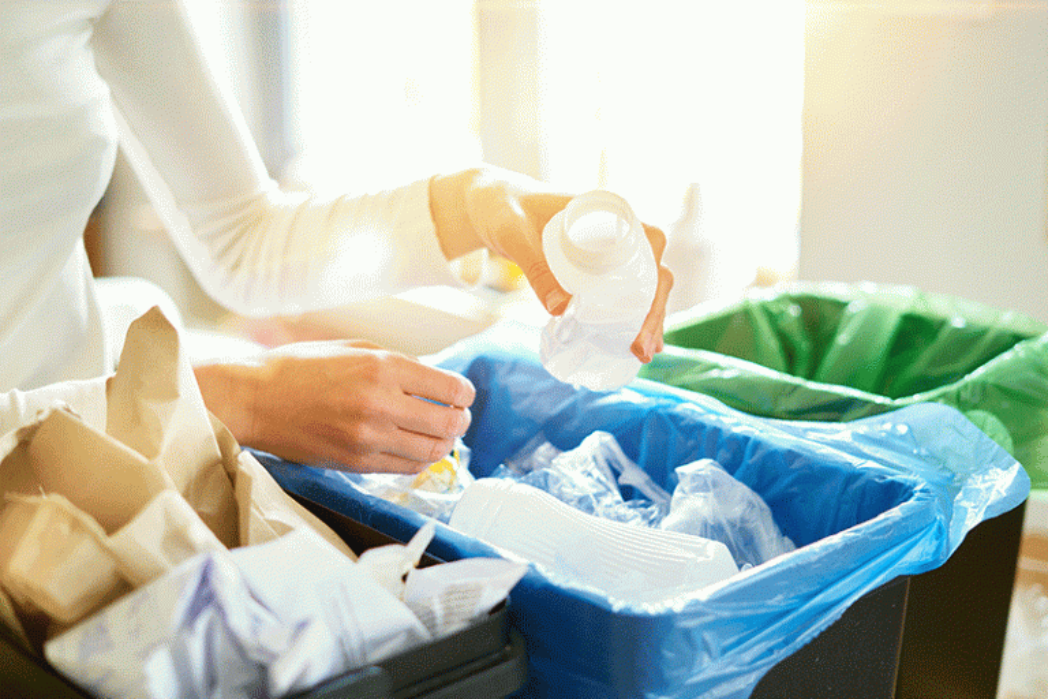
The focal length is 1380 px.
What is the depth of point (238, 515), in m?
0.725
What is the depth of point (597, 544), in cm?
80.5
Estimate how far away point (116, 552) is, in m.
0.616
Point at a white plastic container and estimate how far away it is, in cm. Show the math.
Location: (588, 544)
Endpoints: (457, 505), (730, 576)
Span in the image = sqrt((730 - 457)^2 + (576 - 505)^2) = 282 px
Real span: about 16.4 cm
Depth = focal length * real span / span in the image = 1380 * 16.4 / 282 = 80.3 cm
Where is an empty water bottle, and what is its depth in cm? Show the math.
Location: (598, 291)
Endpoints: (592, 389), (602, 191)
Span in the image = sqrt((602 - 592)^2 + (389 - 191)^2) = 198 px
Real span: about 12.4 cm
Depth = focal length * real span / span in the image = 1380 * 12.4 / 198 = 86.4 cm
